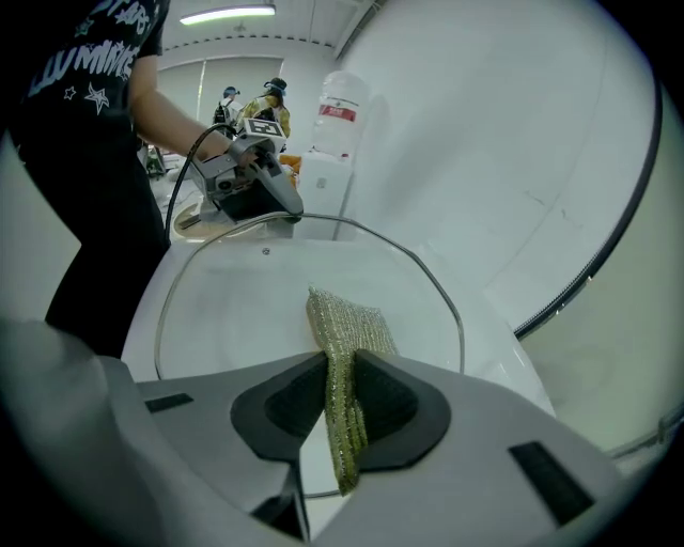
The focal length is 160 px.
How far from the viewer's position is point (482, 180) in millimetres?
242

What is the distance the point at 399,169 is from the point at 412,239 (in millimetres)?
279

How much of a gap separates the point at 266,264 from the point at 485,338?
0.376 metres

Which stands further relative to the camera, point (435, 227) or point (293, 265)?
point (435, 227)

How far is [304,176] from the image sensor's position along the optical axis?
0.830m

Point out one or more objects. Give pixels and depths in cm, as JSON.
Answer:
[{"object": "lid", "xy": [236, 310], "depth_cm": 16.0}]

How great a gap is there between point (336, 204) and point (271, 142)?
2.768ft

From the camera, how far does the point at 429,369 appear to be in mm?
73

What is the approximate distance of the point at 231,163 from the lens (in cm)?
16.8

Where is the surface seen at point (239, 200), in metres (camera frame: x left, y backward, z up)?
(0.157, -0.207, 0.110)

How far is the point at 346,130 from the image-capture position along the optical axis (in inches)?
28.47

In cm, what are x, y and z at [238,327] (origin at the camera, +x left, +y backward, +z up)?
(11.2, -15.0, -5.9)

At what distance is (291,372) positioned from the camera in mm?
72

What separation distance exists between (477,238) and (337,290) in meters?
0.300

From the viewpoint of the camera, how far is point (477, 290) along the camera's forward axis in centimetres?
26.6

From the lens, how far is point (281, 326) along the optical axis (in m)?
0.169

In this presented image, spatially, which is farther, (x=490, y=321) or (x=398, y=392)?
(x=490, y=321)

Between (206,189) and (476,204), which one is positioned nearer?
(206,189)
